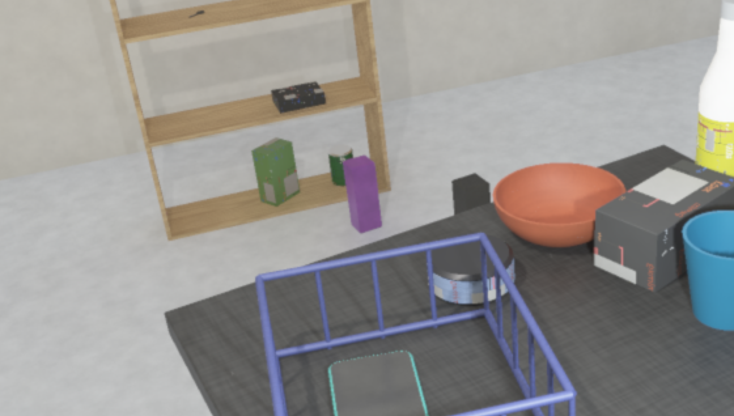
### distance from point (631, 168) to the can at (466, 271)? (Unit: cm) Roughly is fine. Say it as you would aloud.
Thirty-three centimetres.

### Looking at this photo, what's the depth of the box at (658, 220)? (Unit: cm) Roughly is fine. Say it as you would aloud.
Ninety-one centimetres.

### Estimate depth: the can at (466, 271). (Unit: cm) Roughly is fine. Say it as you would aloud.
Ninety-two centimetres.

### How far is the bottle at (730, 100) located from the box at (658, 220)? (Unit: cm) Roughly is fine. Say it as you would aloud.
Fifteen centimetres.

### What's the z-distance of point (581, 203) from the camera? (Unit: cm) Roughly is fine. Say it as you would aloud.
One hundred six centimetres.

### the depth at point (89, 403)? (Unit: cm) Roughly is fine. Say it as you would aloud.
Two hundred twenty-three centimetres.

### What depth does the camera see the cup at (730, 280) at? (Unit: cm) Roughly is fine. Say it as you would aloud.
Eighty-two centimetres.

